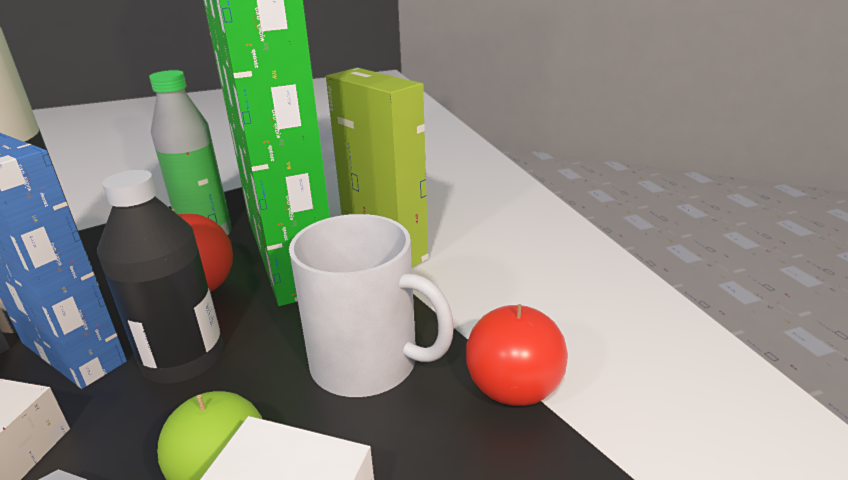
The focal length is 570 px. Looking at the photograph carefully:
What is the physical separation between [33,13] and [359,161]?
0.843 metres

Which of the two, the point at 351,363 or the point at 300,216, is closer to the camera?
the point at 351,363

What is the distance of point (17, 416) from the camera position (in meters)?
0.350

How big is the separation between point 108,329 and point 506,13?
9.053 ft

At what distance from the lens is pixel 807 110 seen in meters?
2.498

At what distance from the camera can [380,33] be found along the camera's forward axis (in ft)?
3.947

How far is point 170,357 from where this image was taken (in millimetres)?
415

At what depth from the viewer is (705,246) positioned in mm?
2211

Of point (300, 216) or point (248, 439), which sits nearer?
point (248, 439)

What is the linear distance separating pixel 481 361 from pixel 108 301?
357mm

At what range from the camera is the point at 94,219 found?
0.668 meters

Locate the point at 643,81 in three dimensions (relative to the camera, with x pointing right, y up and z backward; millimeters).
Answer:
(1042, 752, -2719)

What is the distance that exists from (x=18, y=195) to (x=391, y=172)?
266mm

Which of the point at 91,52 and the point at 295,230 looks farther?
the point at 91,52

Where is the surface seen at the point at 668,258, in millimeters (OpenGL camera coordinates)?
(915, -69, -2145)

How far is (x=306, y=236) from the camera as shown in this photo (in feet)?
1.347

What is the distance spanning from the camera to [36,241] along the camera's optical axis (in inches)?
14.57
